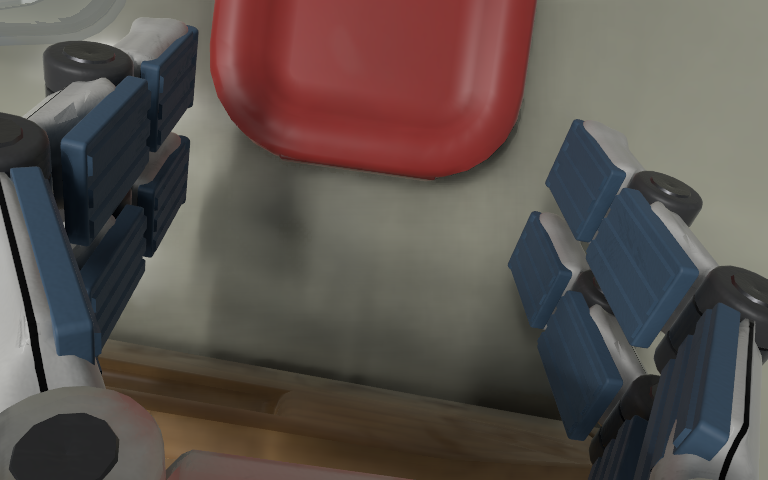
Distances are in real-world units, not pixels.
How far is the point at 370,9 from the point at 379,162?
0.047 metres

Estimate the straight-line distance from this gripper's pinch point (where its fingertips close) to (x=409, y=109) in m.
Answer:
0.052

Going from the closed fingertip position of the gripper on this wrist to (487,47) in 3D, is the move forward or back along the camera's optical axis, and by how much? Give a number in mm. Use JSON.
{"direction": "forward", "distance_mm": 42}

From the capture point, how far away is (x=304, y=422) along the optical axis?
5.82 inches

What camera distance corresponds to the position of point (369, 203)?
0.667ft

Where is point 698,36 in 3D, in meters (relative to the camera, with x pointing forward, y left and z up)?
(0.220, -0.114, 0.074)

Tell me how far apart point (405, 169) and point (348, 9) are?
0.052 meters

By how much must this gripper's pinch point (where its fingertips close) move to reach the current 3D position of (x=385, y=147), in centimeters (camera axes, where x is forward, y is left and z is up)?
(3.8, -0.3, 1.5)

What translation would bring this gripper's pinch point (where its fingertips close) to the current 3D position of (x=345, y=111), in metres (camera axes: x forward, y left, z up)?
(0.040, 0.009, 0.026)

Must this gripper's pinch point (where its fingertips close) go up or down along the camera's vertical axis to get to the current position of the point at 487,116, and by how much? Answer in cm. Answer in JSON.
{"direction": "up", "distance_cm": 2.5}

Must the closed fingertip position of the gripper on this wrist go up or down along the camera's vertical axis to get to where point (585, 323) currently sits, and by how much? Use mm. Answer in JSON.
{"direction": "down", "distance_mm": 32}

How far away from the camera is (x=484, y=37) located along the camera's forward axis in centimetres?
19.1

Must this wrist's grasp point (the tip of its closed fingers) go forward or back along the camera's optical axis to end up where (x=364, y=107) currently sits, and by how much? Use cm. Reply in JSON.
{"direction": "forward", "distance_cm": 4.0}

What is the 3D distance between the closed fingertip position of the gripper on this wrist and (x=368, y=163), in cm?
4.0

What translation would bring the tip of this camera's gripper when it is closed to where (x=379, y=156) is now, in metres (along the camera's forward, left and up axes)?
(0.038, -0.001, 0.012)

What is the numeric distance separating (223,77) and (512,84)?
3.48 inches

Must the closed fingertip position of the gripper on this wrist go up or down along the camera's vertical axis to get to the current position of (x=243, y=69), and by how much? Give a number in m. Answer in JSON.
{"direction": "up", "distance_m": 0.036}

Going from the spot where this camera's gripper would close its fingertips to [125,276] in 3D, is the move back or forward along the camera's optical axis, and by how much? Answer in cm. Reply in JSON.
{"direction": "back", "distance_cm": 2.8}

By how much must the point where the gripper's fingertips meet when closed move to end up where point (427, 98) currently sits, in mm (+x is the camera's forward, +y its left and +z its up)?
(43, -17, 31)

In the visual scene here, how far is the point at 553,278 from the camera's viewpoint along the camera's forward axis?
0.483 feet
